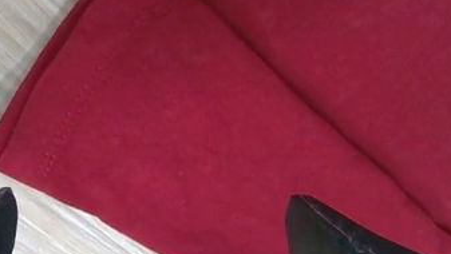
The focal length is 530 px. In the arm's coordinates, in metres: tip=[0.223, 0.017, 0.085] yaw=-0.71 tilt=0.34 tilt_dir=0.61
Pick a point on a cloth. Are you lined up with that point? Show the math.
Cloth: pixel (360, 36)
Where the gripper would land: (141, 88)
Error right in the picture ≈ 0.087 m
Error up in the picture ≈ 0.020 m
Picture right, in the arm's axes = (cos(yaw), sin(yaw)) = (cos(-0.71), sin(-0.71)) = (0.758, -0.652)
Picture up, in the arm's axes = (-sin(yaw), cos(yaw)) = (0.652, 0.758)
Move = error right * picture right + error up * picture up = 0.087 * (0.758, -0.652) + 0.020 * (0.652, 0.758) = (0.079, -0.042) m
New position = tip + move = (0.223, 0.017) + (0.079, -0.042) = (0.302, -0.025) m
Distance to move = sqrt(0.079^2 + (-0.042)^2) = 0.089 m
Lined up (within 0.02 m)? 0.089 >= 0.02, so no
